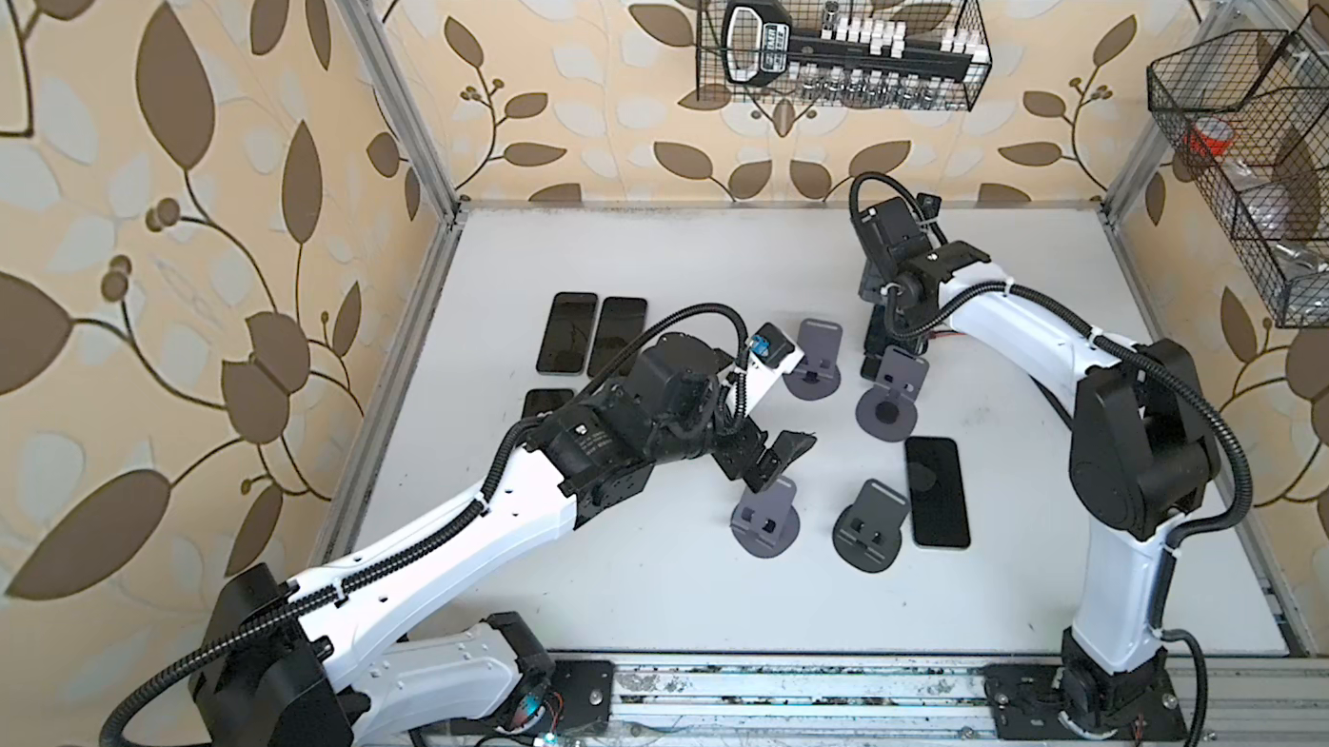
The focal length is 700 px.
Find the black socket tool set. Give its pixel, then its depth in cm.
(762, 45), 86.2 cm
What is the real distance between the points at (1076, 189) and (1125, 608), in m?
0.827
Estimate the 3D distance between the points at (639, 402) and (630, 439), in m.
0.033
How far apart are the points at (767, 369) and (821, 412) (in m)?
0.367
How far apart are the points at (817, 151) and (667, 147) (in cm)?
25.2
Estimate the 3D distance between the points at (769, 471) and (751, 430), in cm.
4.4
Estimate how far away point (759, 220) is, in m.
1.225
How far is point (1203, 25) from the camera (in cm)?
99.5
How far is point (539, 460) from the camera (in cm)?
53.1
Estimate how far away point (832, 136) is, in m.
1.150
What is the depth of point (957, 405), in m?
0.980
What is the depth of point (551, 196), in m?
1.254
